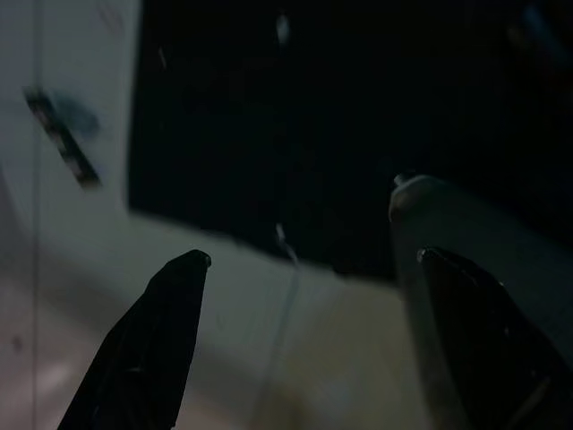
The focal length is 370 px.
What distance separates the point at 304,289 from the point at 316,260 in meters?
0.056

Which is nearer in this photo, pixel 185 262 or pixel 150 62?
pixel 185 262

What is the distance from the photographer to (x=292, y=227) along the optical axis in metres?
0.538

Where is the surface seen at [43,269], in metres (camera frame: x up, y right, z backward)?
(-0.115, -0.514, -0.757)

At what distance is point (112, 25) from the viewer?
541 mm

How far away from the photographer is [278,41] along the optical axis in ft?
1.562

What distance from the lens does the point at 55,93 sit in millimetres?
595

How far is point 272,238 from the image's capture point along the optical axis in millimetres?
551

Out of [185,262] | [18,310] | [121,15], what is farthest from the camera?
[18,310]

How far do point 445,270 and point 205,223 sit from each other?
1.666 feet

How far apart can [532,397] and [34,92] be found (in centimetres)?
75.5

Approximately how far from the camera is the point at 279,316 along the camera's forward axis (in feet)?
1.933

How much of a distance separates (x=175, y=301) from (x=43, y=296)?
0.871 metres

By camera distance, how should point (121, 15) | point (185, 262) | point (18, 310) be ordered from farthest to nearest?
point (18, 310), point (121, 15), point (185, 262)

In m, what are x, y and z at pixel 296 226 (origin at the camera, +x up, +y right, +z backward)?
(-0.017, 0.011, -0.534)

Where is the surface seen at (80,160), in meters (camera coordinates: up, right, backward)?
(0.092, -0.361, -0.625)

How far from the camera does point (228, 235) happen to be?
56.8 cm

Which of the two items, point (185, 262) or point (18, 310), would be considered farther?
point (18, 310)

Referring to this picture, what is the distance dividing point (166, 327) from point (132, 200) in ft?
1.920

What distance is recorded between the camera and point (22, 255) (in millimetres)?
772

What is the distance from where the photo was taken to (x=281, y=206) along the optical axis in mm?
533

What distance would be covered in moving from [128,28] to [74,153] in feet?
0.758
